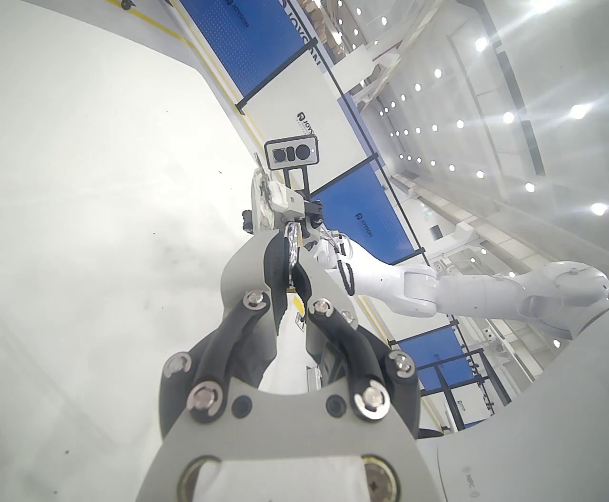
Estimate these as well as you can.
How much distance lies between point x=58, y=322 and point x=381, y=134, point to point in centimetres?
~763.9 cm.

Find the distance between point x=381, y=134 and the camera. I need it in centimetres.
~644.8 cm.

Point x=142, y=61 and point x=508, y=212: distance in centimetres?
~652.4 cm.

